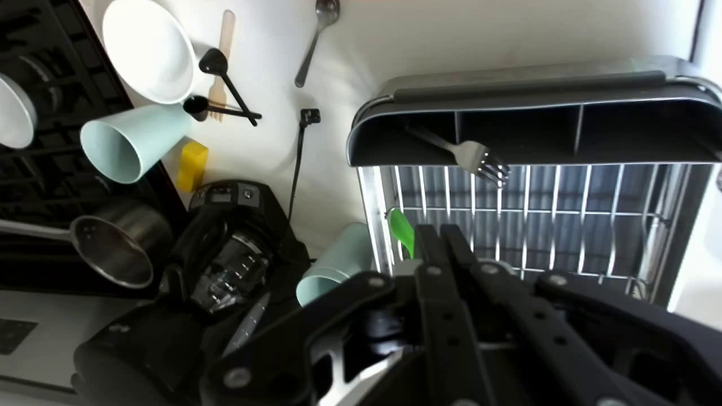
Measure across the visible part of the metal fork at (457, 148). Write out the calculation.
Physical size ≈ 10.5 cm
Edge pixels: (412, 125), (508, 175)
Size in the image = √((508 - 412)² + (175 - 125)²) = 108 px
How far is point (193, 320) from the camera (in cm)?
54.2
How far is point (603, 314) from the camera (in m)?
0.107
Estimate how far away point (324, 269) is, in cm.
53.3
